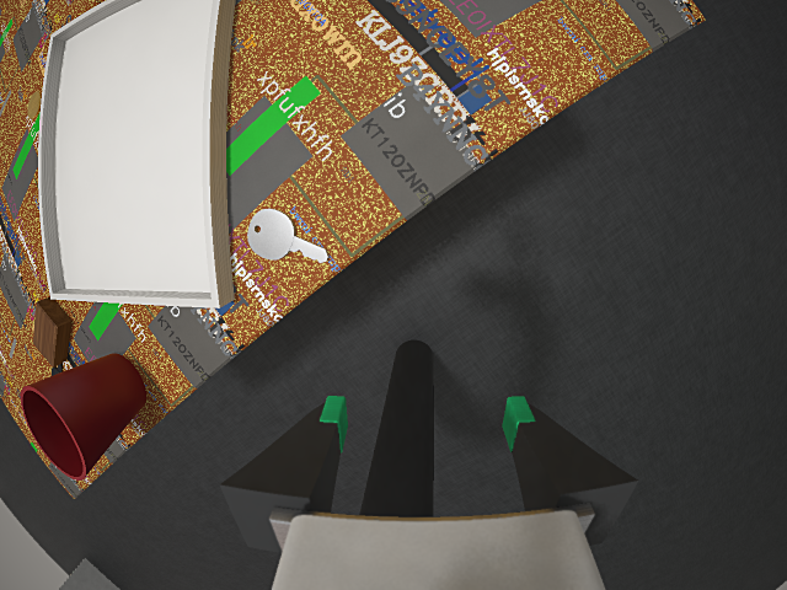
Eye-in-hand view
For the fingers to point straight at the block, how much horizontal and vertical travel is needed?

29.4 centimeters left; 0.5 centimeters up

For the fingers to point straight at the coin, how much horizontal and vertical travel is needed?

32.6 centimeters left; 19.7 centimeters up

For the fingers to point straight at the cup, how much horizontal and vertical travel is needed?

20.6 centimeters left; 2.1 centimeters down

